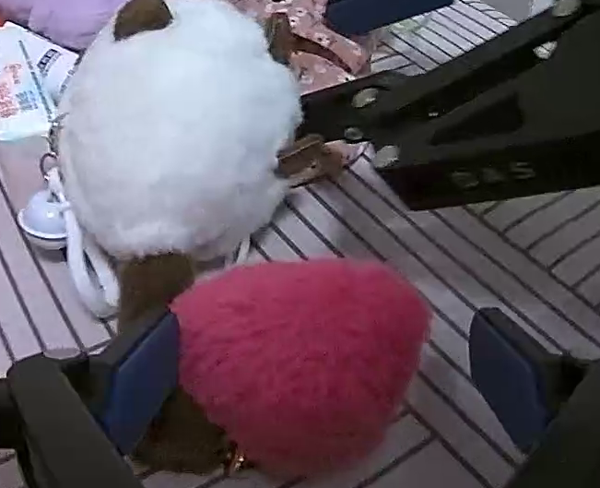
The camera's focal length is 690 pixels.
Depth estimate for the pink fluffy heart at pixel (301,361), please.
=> Roughly 5.7 in.
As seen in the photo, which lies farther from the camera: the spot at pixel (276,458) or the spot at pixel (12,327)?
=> The spot at pixel (12,327).
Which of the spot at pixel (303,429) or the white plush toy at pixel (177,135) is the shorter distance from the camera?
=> The spot at pixel (303,429).
